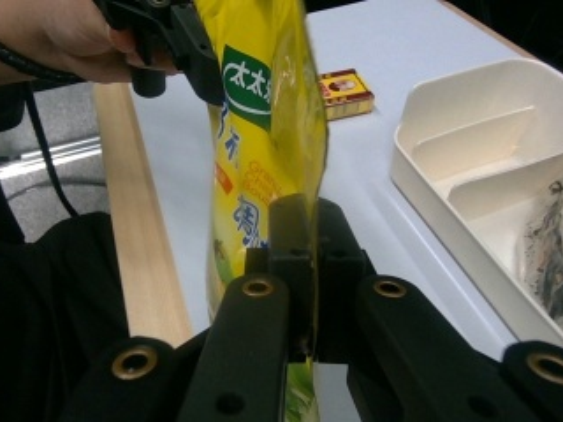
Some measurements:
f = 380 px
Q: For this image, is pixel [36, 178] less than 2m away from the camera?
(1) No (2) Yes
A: (2)
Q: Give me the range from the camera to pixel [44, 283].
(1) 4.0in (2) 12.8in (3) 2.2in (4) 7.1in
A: (2)
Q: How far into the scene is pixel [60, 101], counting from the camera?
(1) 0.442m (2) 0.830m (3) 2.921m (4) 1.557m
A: (4)
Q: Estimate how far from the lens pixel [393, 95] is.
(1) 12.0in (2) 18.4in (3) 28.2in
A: (2)
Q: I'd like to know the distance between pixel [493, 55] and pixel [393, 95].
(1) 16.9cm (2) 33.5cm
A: (1)
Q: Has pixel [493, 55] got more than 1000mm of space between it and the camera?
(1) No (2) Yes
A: (1)
